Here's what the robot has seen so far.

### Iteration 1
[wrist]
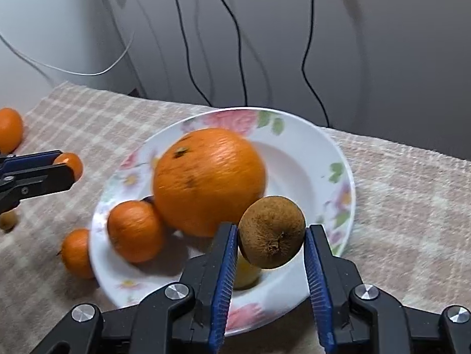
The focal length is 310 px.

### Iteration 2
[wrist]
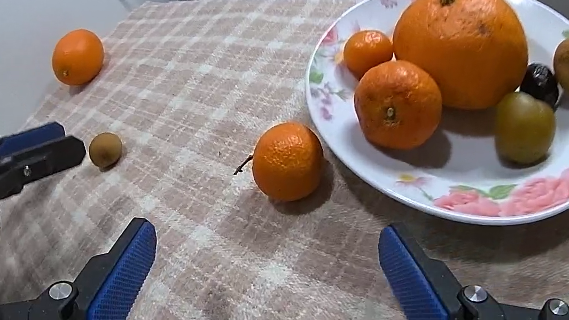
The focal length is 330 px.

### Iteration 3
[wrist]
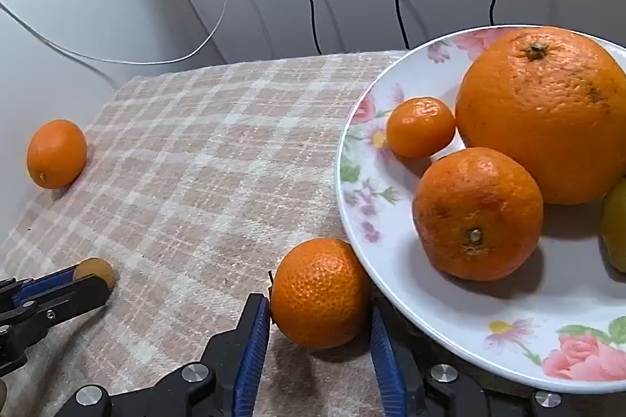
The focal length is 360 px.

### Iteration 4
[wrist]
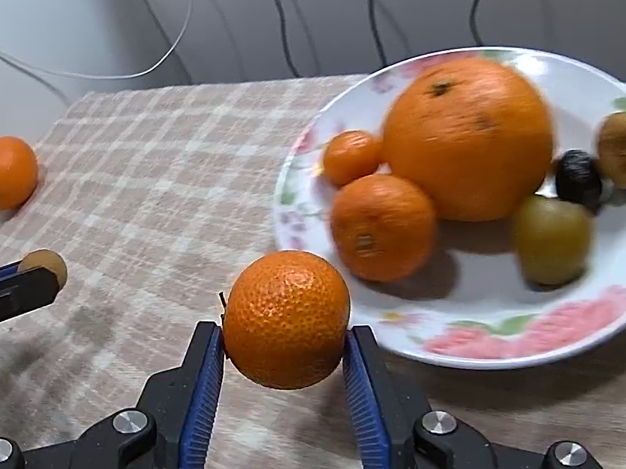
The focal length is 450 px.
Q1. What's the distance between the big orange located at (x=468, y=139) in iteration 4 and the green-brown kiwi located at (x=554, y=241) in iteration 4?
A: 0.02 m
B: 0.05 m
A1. B

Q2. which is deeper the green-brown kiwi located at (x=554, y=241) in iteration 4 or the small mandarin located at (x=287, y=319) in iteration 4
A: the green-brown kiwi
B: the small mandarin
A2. A

